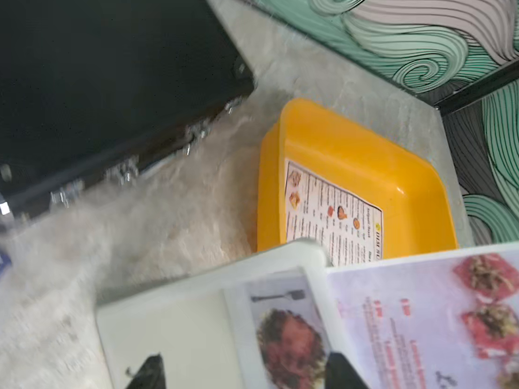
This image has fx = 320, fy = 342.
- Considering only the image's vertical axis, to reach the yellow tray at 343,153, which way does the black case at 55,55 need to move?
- down
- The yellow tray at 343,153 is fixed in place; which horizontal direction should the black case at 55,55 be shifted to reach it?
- right
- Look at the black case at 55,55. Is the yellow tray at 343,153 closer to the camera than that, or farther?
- farther
